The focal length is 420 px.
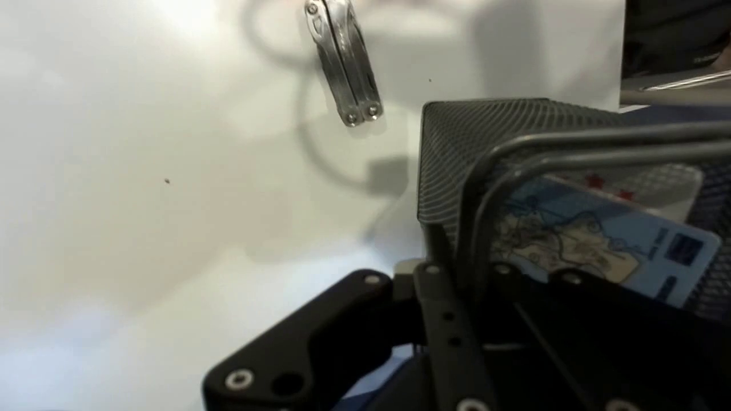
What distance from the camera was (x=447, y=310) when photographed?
101mm

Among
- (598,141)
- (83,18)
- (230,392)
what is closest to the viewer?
(230,392)

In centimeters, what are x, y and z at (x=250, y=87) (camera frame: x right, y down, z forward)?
(-8.6, -8.9, 31.0)

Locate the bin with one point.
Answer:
(457, 148)

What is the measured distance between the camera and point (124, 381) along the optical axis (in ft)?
1.290

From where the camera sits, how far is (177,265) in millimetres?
355

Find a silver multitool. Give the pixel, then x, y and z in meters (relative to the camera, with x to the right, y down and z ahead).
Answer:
(345,63), at (-0.016, -0.105, 0.304)

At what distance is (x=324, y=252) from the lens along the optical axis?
0.373 metres

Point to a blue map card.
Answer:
(600, 229)

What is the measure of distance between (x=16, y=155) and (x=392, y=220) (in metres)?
0.288

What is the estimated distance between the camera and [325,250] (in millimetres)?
372

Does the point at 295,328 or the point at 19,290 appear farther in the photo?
the point at 19,290

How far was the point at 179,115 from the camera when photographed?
12.17 inches

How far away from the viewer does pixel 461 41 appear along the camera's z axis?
12.62 inches

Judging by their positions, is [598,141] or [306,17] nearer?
[598,141]

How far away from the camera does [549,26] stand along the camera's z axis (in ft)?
1.072

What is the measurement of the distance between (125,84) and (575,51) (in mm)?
343

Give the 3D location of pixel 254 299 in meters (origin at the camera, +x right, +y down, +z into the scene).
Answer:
(-0.103, 0.084, 0.381)

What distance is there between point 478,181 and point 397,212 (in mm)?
232

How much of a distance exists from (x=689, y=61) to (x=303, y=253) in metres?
0.761
